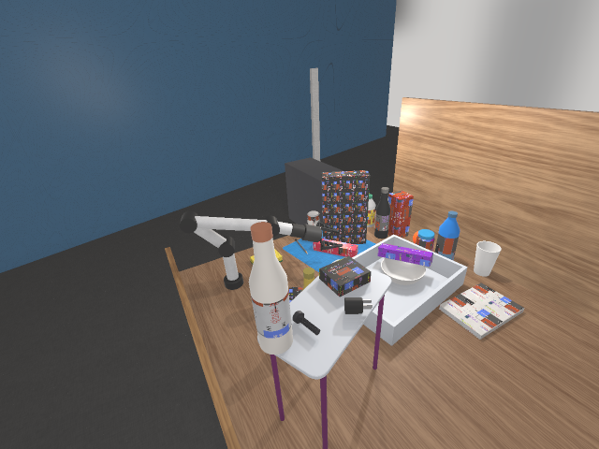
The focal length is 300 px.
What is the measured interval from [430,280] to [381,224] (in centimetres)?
32.9

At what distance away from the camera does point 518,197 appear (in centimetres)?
112.0

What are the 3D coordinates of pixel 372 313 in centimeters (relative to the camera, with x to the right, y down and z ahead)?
(21.2, 25.8, 86.1)

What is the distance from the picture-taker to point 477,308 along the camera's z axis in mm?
927

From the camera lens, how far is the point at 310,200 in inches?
98.39

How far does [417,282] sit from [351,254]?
27.3 cm

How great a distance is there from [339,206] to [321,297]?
2.169 feet

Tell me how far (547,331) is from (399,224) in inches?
23.89

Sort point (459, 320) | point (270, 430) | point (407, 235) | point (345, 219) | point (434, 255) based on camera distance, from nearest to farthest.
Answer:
point (270, 430), point (459, 320), point (434, 255), point (345, 219), point (407, 235)

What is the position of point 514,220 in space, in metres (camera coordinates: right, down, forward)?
(0.831, -0.016, 1.155)

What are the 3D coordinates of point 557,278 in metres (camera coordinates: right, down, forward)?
(0.934, 0.195, 1.081)

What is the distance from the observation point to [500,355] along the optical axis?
31.35 inches

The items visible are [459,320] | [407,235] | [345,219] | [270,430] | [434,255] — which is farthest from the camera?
[407,235]

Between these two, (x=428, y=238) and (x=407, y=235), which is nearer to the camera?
(x=428, y=238)

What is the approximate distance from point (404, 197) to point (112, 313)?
6.341ft

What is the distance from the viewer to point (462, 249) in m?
1.391

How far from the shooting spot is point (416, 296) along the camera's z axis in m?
1.004

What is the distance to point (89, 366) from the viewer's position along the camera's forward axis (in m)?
1.609

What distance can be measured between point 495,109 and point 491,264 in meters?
0.568

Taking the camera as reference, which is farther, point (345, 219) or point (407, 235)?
point (407, 235)

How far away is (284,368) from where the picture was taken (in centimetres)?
80.1

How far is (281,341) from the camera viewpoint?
493 millimetres

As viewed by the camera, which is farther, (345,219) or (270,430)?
(345,219)
